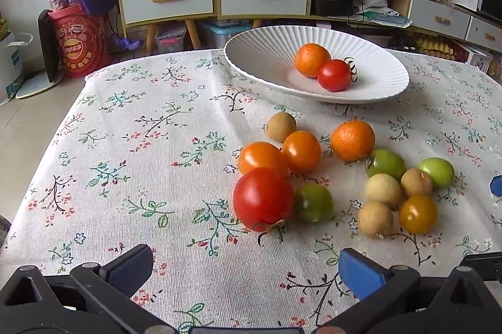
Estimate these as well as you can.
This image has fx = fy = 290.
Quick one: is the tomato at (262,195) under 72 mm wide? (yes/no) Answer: Yes.
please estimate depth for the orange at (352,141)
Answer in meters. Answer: About 0.209 m.
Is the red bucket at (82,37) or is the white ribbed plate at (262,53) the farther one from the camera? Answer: The red bucket.
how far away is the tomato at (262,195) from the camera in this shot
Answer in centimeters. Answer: About 16.4 cm.
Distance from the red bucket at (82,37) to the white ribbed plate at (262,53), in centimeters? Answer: About 106.3 cm.
